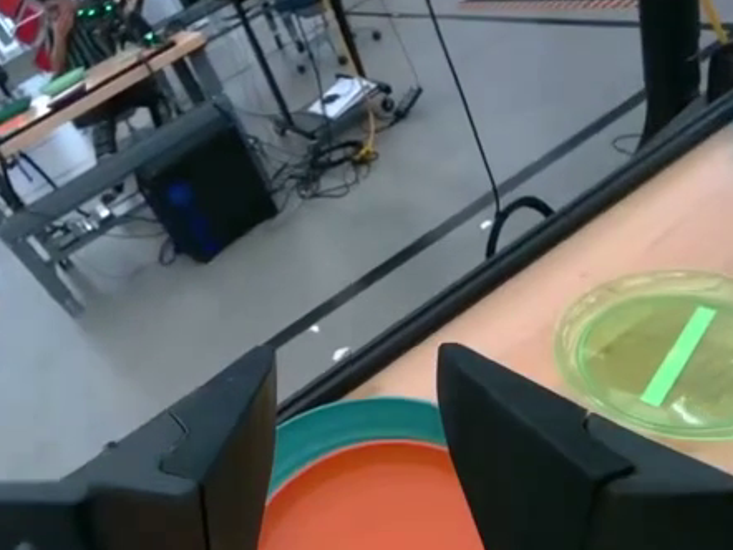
Input: The small translucent lime plastic plate at (690, 357) is where the teal plate at (349, 423) has to end up. Which way does it move, left or right?
Output: Right.
Input: Which side should the gripper move toward to decrease its distance from the red-orange plate at (367, 512)?
Output: Right.
Input: Within the camera frame, is the red-orange plate at (367, 512) situated up or down from the small translucent lime plastic plate at (690, 357)?
Output: Down.
Input: Moving the teal plate at (349, 423) toward the red-orange plate at (367, 512): up or down, as seen in the picture?
Output: Down.
